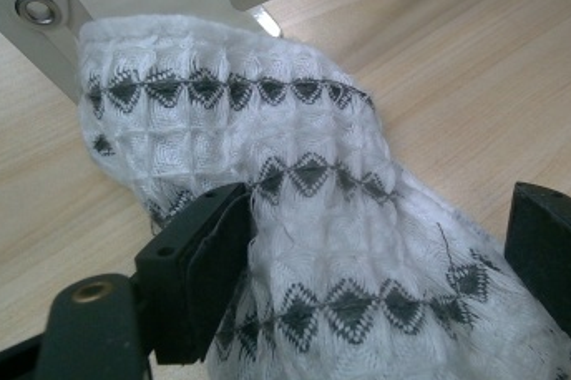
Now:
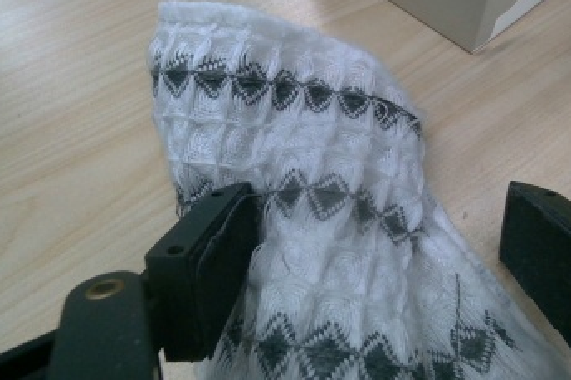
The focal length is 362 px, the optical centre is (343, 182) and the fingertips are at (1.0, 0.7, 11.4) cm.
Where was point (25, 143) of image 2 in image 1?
out of view
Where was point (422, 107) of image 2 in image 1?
[365, 85]
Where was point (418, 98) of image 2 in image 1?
[360, 77]
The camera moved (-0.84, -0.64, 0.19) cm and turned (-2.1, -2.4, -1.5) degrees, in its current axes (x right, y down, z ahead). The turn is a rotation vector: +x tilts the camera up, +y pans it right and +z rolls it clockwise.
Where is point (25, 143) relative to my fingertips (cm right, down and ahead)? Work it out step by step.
Match in image 1: out of view, so can't triangulate
Depth ≈ 14.4 cm
Right of the camera ≈ -12.8 cm
Down from the camera ≈ -1.6 cm
From the fingertips = (right, down, depth) - fingertips = (-12.8, -1.6, 14.4) - (1.0, 0.7, 11.4) = (-13.8, -2.3, 3.0) cm
Between the fingers? no
